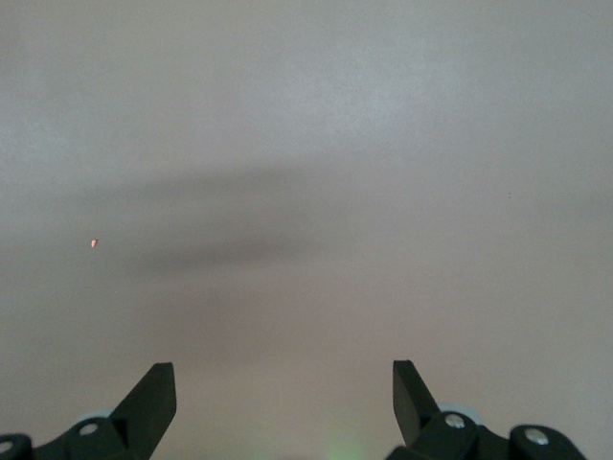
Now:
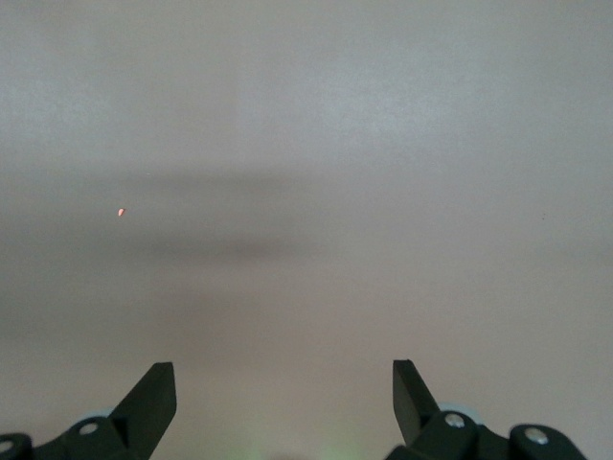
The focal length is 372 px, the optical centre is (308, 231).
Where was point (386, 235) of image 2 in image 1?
[357, 233]
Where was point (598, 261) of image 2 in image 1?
[568, 232]
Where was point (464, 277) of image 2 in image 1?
[439, 264]
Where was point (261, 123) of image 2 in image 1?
[218, 139]
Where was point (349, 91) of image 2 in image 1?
[300, 97]
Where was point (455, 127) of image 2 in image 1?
[410, 119]
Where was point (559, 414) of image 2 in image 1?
[551, 385]
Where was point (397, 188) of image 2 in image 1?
[360, 186]
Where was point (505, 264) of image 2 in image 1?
[477, 246]
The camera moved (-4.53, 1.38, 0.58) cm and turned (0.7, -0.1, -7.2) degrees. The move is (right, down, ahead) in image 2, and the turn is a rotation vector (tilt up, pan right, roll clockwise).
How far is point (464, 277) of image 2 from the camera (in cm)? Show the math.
Same point in image 1: (439, 264)
Lens distortion: small
Without the rotation = (439, 264) rotated by (-0.7, 0.1, 7.2) degrees = (434, 285)
Parallax in x = 434 − 464 = -30 px
Pixels from centre = 434 − 308 = 126 px
Depth = (focal length × move right − pixels from centre × move ahead) / parallax = (372 × (-4.53) − 126 × 0.58) / (-30) = (-1685.16 − 73.08) / (-30) = -1758.24 / (-30) = 58.6 cm
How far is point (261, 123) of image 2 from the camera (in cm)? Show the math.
Same point in image 1: (218, 139)
Lens distortion: small
Without the rotation = (218, 139) rotated by (-0.7, 0.1, 7.2) degrees = (231, 133)
Parallax in x = 231 − 261 = -30 px
Pixels from centre = 231 − 308 = -77 px
Depth = (focal length × move right − pixels from centre × move ahead) / parallax = (372 × (-4.53) − (-77) × 0.58) / (-30) = (-1685.16 − (-44.66)) / (-30) = -1640.5 / (-30) = 54.7 cm
